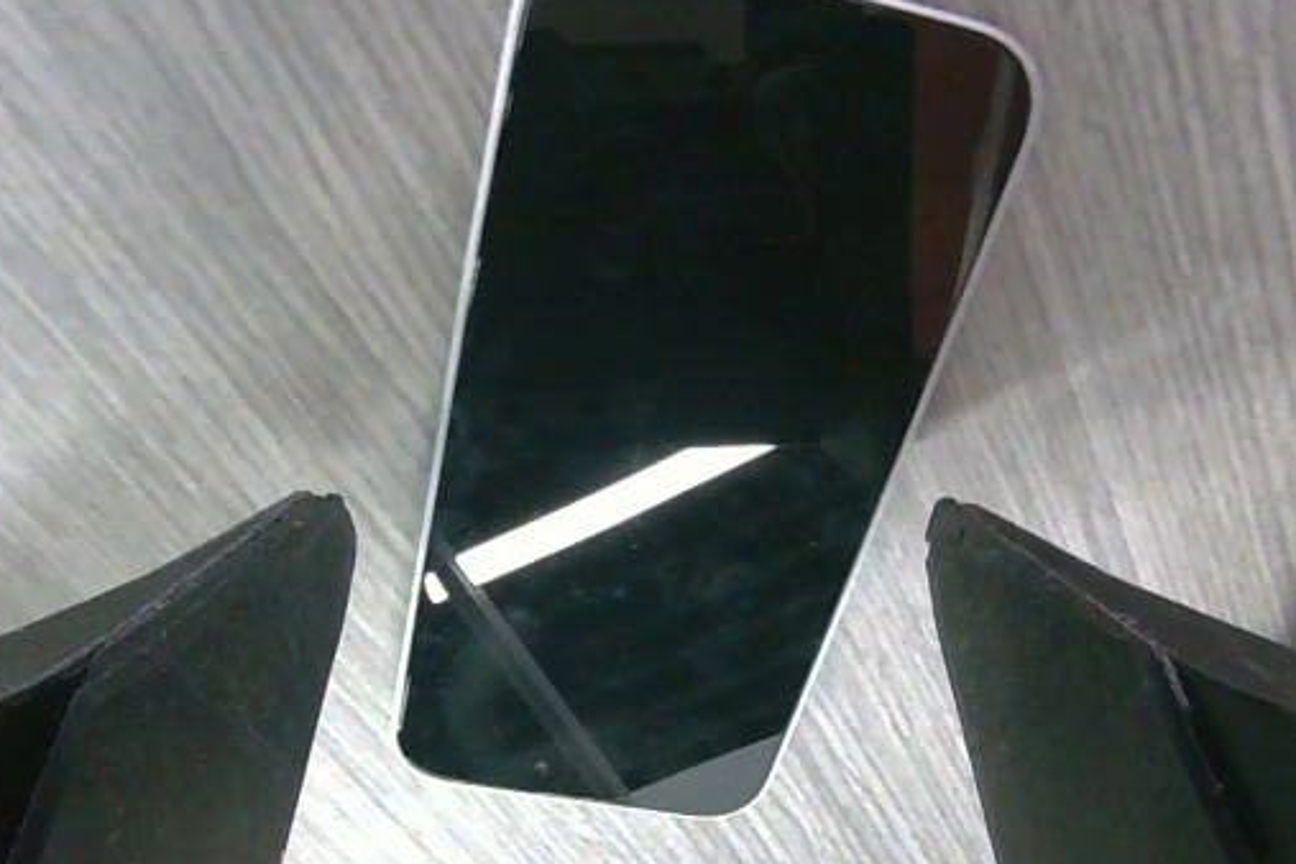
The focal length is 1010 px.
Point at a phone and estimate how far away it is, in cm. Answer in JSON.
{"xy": [750, 162], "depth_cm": 13.7}
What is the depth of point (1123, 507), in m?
0.172
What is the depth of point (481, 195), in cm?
13.8
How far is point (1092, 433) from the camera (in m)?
0.164
